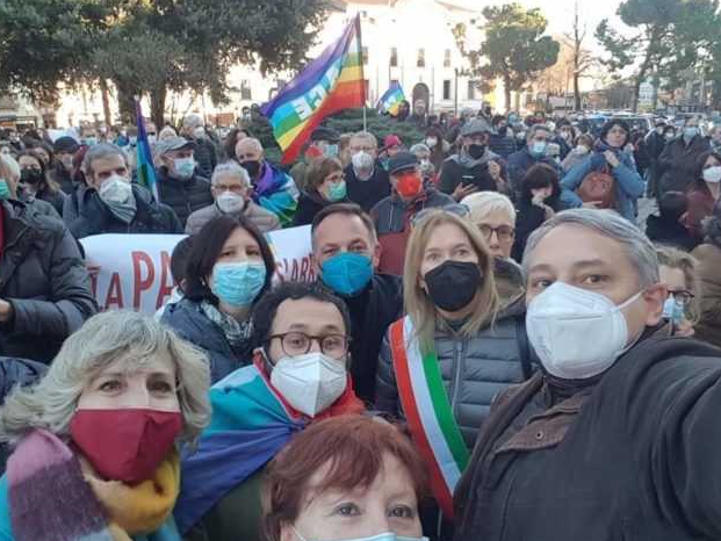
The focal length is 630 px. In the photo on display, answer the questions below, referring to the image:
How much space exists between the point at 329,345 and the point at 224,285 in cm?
77

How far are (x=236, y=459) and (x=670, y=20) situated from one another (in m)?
62.1

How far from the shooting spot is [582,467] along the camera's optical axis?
1230 millimetres

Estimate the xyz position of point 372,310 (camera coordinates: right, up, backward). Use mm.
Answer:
(59, -201, -3151)

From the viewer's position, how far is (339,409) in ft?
7.35

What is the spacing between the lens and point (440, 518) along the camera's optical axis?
2242 millimetres

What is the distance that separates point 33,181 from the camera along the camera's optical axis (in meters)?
6.37

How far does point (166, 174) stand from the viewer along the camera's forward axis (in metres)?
6.07

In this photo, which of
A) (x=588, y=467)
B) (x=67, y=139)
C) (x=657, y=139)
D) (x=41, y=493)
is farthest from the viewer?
(x=657, y=139)

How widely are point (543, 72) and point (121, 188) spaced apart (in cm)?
6540

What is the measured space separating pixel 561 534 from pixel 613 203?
18.7 feet

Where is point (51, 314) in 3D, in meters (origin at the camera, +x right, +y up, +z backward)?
(-1.31, -0.19, -2.70)

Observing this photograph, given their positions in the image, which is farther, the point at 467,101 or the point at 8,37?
the point at 467,101

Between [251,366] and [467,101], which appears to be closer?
[251,366]

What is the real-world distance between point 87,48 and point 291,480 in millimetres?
17903

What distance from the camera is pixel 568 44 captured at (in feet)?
196

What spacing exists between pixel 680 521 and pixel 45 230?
2.74 metres

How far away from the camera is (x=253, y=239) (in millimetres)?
3000

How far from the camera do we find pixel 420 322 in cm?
247

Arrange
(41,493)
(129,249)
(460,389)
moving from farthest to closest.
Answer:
(129,249), (460,389), (41,493)

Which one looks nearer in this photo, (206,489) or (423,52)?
(206,489)

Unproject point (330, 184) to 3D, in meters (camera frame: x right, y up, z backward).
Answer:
(-0.25, 0.71, -5.16)

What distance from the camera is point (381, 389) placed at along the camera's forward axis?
102 inches
